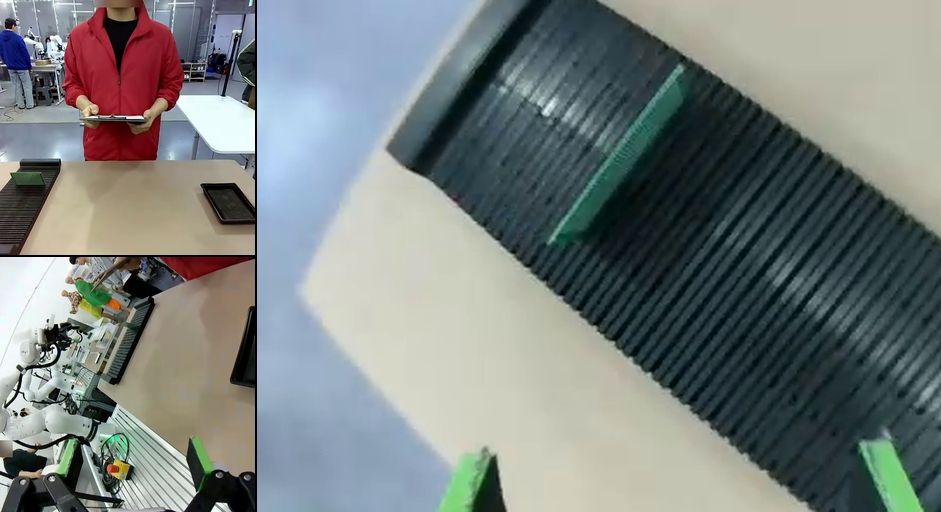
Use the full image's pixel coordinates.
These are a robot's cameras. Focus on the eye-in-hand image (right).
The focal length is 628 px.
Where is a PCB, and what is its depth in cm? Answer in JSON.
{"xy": [617, 157], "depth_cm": 34.3}
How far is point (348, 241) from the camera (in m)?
0.477
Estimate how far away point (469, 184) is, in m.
0.427
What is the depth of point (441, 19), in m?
1.570
